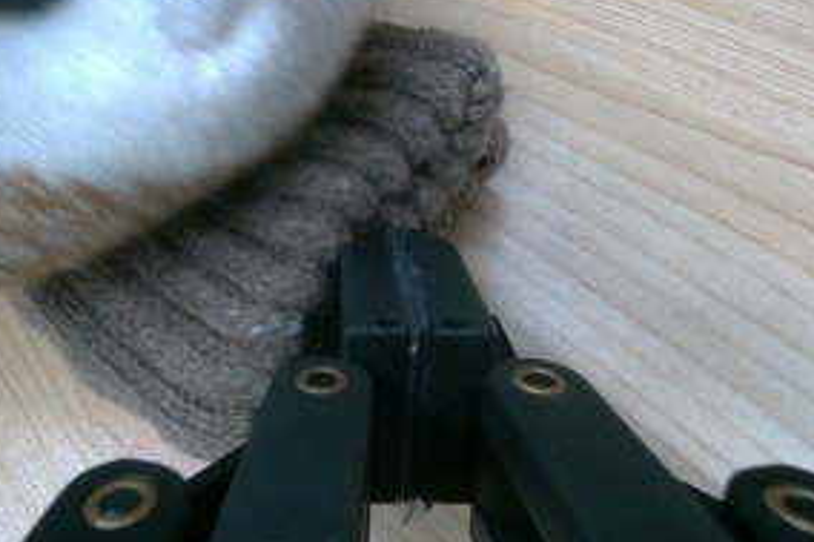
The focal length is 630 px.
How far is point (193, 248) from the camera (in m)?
0.088
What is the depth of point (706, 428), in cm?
11.0
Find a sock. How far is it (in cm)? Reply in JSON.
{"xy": [170, 319], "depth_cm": 8.5}
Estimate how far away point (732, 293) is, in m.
0.120
